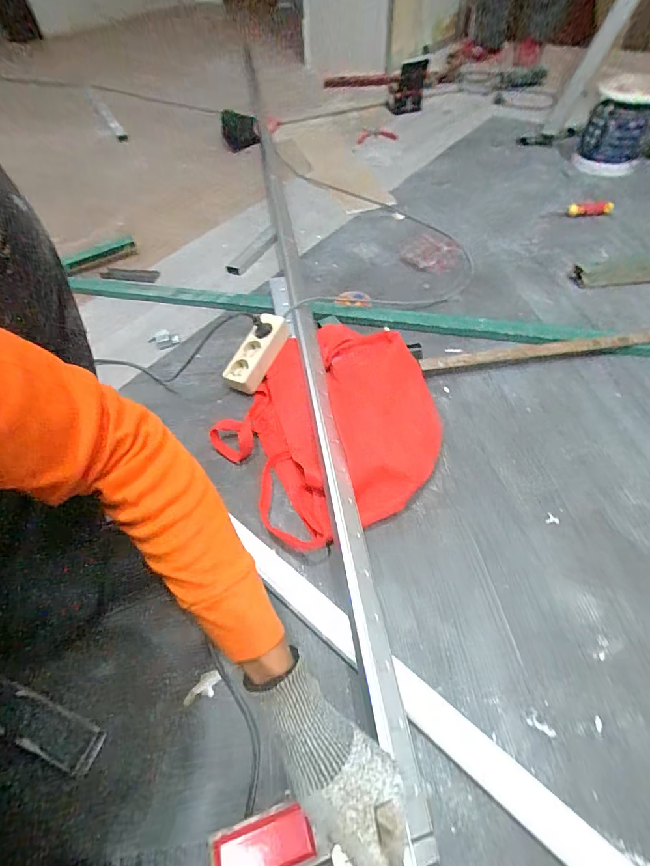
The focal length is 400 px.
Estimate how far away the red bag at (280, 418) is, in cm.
64.6
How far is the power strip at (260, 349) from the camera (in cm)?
74.7
